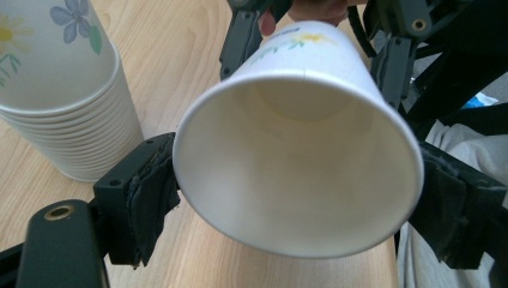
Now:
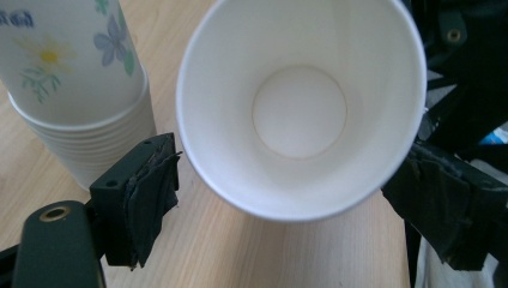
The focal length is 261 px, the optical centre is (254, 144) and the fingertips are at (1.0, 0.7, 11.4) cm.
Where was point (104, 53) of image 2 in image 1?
[65, 29]
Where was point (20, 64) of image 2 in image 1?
out of view
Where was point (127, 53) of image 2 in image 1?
[92, 28]
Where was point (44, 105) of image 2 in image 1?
[7, 88]
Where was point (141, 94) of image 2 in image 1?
[114, 72]
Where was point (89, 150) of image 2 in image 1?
[64, 135]
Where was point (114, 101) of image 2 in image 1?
[84, 81]
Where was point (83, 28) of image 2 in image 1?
[37, 2]
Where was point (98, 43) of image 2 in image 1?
[57, 18]
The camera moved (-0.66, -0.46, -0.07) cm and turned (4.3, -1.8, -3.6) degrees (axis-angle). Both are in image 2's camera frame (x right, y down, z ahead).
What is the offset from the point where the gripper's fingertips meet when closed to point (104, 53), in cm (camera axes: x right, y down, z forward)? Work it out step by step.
Match in image 1: (65, 29)
Lens distortion: small
Without the rotation = (65, 29) rotated by (-4.3, 1.8, 3.6) degrees = (89, 43)
Disparity in x = 89 − 104 = -15 px
Pixels from centre = 89 − 254 = -165 px
Depth = (focal length × move right − pixels from centre × move ahead) ÷ disparity = (261 × (-0.66) − (-165) × (-0.07)) ÷ (-15) = (-172.26 − 11.55) ÷ (-15) = -183.81 ÷ (-15) = 12.3 cm
Right of the camera = (x − centre x) × depth ÷ focal length = (104 − 254) × 12.3 ÷ 261 = -7.1 cm
Down from the camera = (y − centre y) × depth ÷ focal length = (53 − 144) × 12.3 ÷ 261 = -4.3 cm
Offset = (right, down, depth) − fingertips = (-7.1, -4.3, 12.3) − (1.0, 0.7, 11.4) = (-8.1, -5.0, 0.9) cm
Between the fingers? no
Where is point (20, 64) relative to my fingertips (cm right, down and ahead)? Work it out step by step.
Match in image 1: out of view, so can't triangulate
Estimated depth ≈ 11.0 cm
Right of the camera = (x − centre x) × depth ÷ focal length = (20 − 254) × 11.0 ÷ 261 = -9.9 cm
Down from the camera = (y − centre y) × depth ÷ focal length = (64 − 144) × 11.0 ÷ 261 = -3.4 cm
Offset = (right, down, depth) − fingertips = (-9.9, -3.4, 11.0) − (1.0, 0.7, 11.4) = (-10.9, -4.1, -0.4) cm
Between the fingers? no
